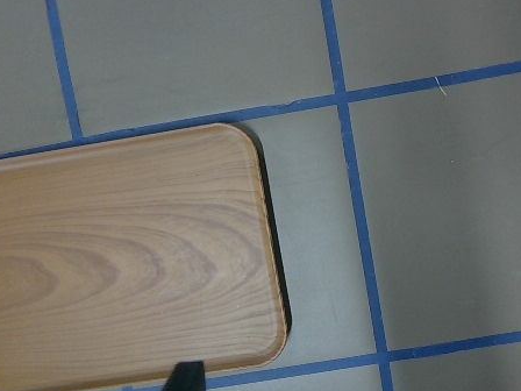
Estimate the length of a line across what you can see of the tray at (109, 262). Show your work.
Actual size ≈ 22.4 cm
Opposite edges: (90, 146), (128, 382)
Size in pixels = √((128 - 90)² + (382 - 146)²) = 239 px
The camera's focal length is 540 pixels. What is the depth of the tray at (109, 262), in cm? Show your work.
Depth = focal length × actual size / size in pixels = 540 × 22.4 / 239 = 50.6 cm
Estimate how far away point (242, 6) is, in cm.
48.0
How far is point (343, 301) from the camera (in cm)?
49.7
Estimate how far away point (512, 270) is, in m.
0.490
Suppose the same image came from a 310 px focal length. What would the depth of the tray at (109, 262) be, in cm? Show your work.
Depth = focal length × actual size / size in pixels = 310 × 22.4 / 239 = 29.1 cm
